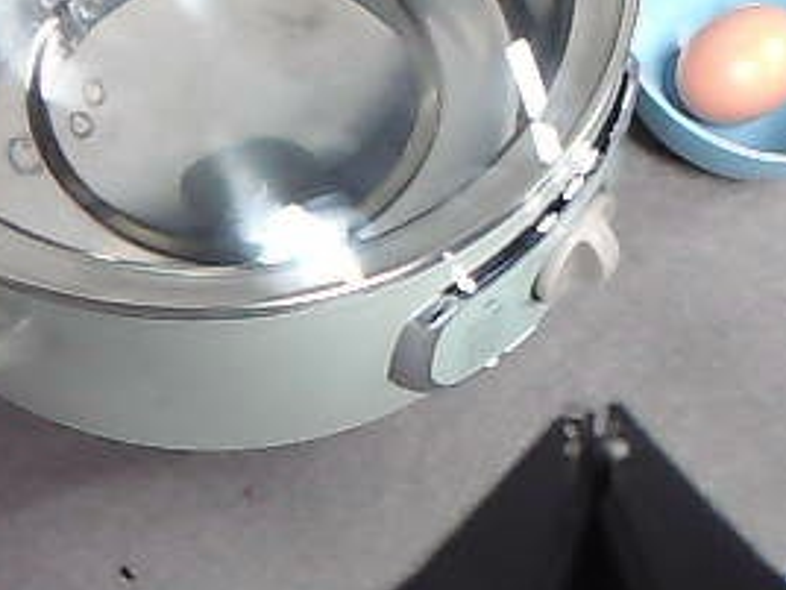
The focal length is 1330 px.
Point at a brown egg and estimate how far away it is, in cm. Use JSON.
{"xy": [743, 63], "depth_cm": 50.5}
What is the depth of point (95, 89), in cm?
45.1
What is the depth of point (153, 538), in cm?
43.3
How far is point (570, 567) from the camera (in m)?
0.10
